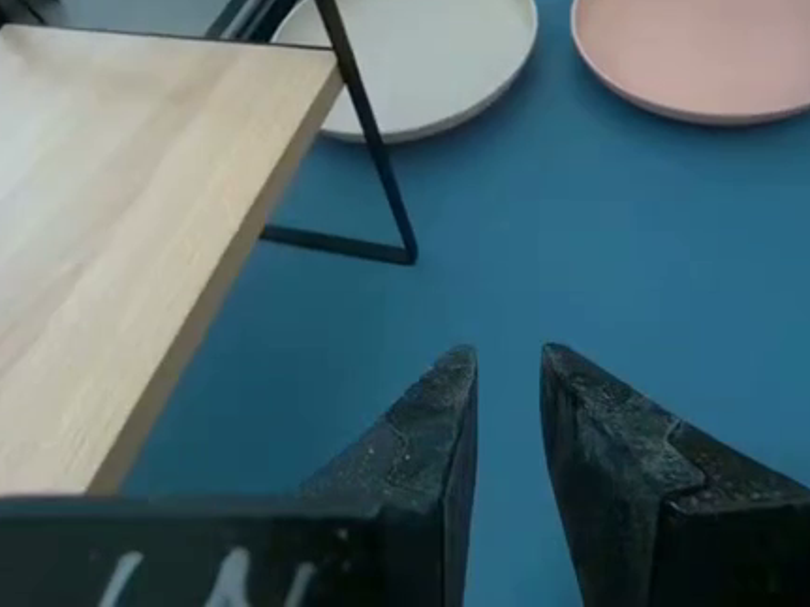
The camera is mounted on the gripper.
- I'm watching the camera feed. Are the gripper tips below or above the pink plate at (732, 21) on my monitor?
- In the picture, the gripper tips are below the pink plate at (732, 21).
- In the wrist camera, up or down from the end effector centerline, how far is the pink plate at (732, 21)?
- Go 78 mm up.
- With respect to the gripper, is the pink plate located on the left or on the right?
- Right, as far as I can tell.
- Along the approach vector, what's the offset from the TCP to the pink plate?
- Still 359 mm.
